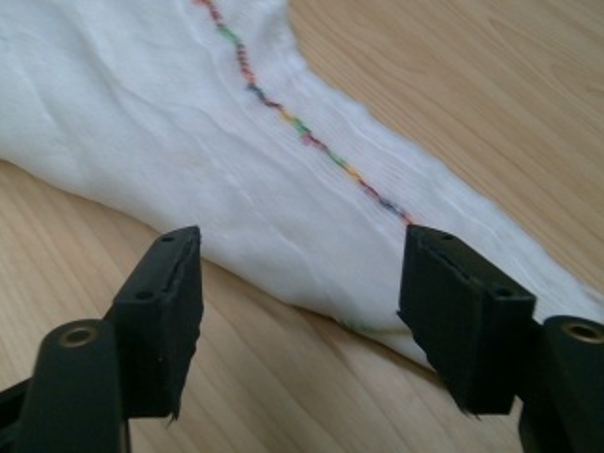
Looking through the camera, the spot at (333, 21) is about 20cm away.
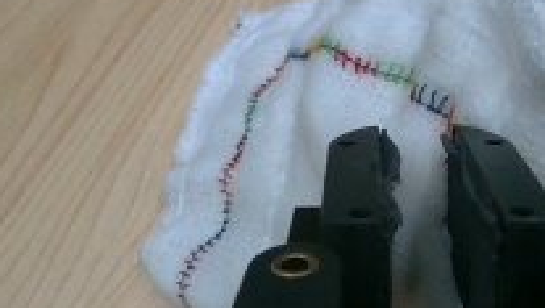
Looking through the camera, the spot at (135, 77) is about 21cm away.
